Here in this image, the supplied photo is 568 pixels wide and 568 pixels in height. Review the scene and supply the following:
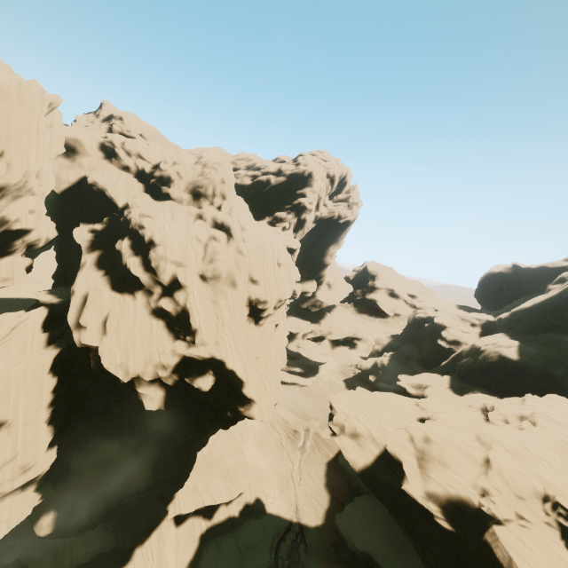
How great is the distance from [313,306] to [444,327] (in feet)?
105

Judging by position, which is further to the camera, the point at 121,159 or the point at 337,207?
the point at 337,207

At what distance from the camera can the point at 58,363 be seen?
85.8 feet

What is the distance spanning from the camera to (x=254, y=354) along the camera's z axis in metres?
34.4

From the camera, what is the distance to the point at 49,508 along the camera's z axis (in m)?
23.9

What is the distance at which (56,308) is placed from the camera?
29234 mm

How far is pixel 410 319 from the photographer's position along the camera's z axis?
7012cm

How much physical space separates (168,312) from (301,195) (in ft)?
111

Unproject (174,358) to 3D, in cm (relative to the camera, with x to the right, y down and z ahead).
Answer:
(-1047, 716, 2712)

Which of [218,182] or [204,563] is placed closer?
[204,563]

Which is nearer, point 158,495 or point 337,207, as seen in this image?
point 158,495

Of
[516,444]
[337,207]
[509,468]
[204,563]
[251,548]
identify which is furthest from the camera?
[337,207]

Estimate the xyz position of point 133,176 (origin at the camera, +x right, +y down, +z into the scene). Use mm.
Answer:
(-22197, -15911, 41906)

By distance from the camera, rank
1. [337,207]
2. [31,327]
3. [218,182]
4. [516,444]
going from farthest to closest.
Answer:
[337,207]
[218,182]
[31,327]
[516,444]

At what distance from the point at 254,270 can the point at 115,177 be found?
23804 mm

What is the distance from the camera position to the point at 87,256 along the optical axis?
108ft

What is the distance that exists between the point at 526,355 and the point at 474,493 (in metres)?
28.8

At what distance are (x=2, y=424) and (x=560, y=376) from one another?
59876 millimetres

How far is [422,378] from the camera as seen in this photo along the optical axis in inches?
1875

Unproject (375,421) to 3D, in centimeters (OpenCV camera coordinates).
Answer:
(997, 1488, 3081)

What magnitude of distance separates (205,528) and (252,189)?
164ft

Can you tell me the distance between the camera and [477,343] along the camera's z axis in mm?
46531

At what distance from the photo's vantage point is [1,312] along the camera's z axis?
7081 centimetres
